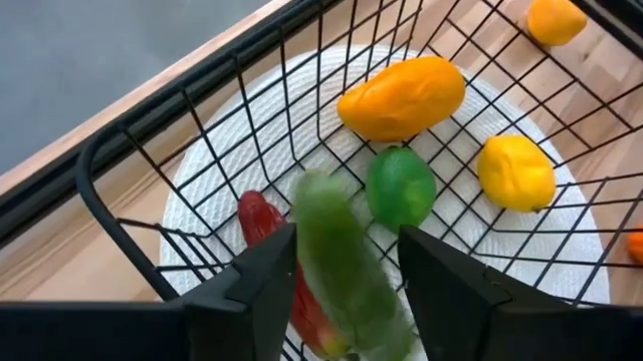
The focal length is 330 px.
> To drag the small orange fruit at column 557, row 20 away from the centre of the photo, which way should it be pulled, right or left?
right
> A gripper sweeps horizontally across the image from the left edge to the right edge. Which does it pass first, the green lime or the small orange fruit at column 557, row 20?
the green lime
